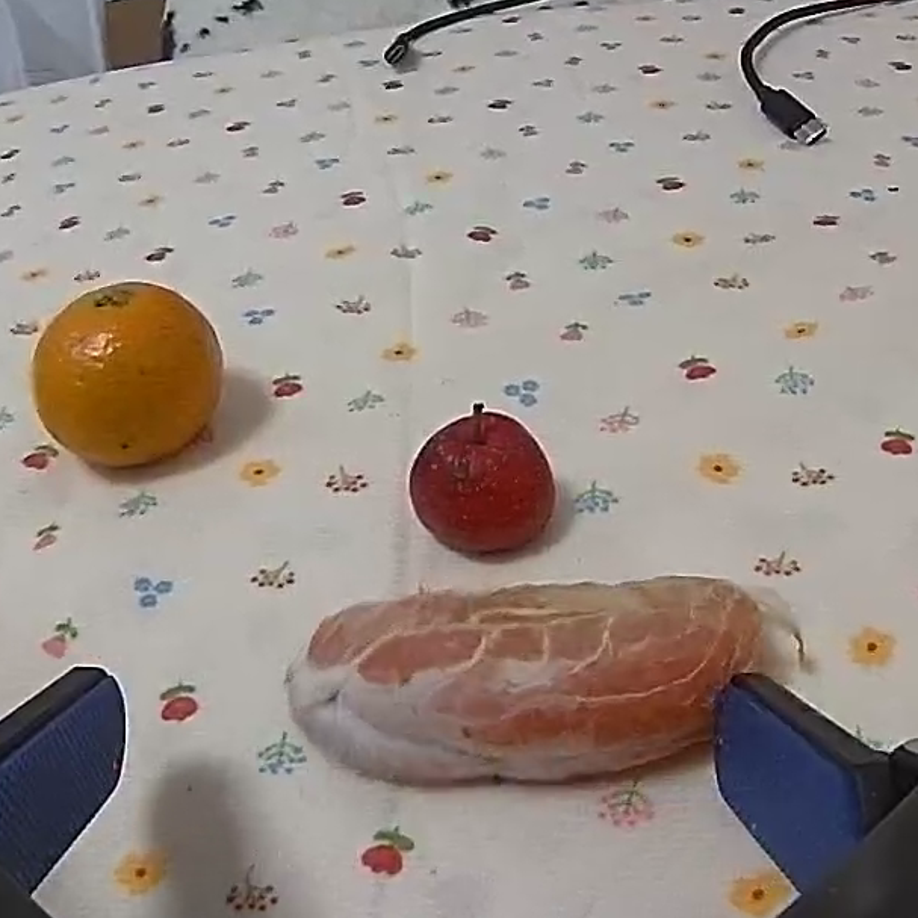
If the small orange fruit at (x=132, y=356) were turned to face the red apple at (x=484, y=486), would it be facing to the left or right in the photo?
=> right
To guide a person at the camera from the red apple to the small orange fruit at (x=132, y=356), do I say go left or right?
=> left
